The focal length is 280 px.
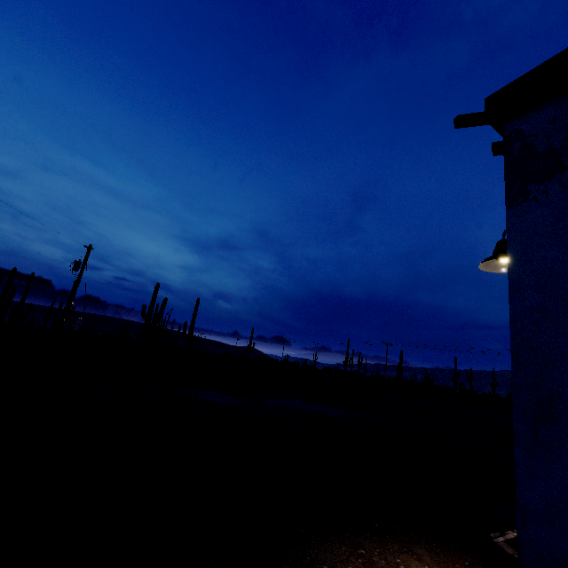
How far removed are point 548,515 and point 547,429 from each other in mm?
412

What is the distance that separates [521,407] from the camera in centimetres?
167

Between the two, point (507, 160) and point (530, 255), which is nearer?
point (530, 255)

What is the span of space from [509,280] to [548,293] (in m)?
0.22

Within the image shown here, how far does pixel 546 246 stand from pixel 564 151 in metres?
0.63

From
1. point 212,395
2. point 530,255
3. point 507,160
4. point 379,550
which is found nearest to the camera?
point 530,255

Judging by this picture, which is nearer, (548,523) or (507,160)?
(548,523)

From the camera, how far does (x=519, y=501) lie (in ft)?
5.15

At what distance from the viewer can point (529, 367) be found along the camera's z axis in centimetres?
168

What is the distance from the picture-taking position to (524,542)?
1.51 m

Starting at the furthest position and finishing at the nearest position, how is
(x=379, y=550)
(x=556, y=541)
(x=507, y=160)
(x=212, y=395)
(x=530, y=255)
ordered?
1. (x=212, y=395)
2. (x=379, y=550)
3. (x=507, y=160)
4. (x=530, y=255)
5. (x=556, y=541)

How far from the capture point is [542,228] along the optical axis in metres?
1.80

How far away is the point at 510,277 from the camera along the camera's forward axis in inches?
74.2

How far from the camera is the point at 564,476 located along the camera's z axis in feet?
4.76

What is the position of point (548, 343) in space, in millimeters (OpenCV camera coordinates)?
(1523, 341, 1639)

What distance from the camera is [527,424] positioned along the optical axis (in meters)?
1.62

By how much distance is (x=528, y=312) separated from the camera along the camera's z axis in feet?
5.75

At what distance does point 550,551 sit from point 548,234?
1713 mm

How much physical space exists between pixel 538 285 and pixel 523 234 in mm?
364

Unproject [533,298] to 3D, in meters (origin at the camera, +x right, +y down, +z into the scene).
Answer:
(1.54, 0.09, 1.75)

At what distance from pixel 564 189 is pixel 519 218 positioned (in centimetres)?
26

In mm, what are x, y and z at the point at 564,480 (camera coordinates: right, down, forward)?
(1428, 1002, 1448)

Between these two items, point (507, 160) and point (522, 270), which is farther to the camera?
point (507, 160)
